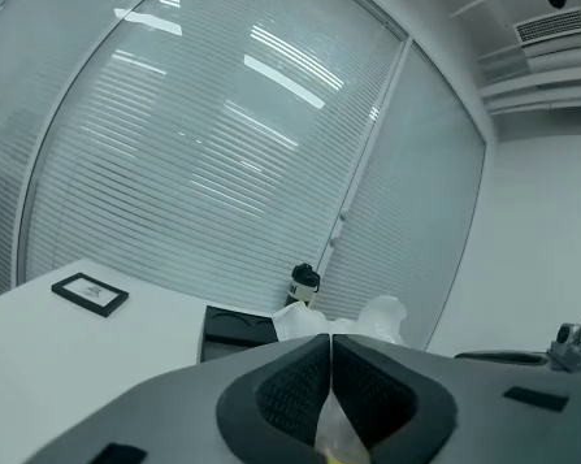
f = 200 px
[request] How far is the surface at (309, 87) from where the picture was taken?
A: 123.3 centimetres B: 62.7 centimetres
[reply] B
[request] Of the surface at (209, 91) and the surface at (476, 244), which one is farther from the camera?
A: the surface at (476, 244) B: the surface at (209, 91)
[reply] A
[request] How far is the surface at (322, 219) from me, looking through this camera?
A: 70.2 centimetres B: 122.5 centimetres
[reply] A
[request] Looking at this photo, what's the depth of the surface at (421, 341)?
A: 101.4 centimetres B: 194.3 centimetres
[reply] A
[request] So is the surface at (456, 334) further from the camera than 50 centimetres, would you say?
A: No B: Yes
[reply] B
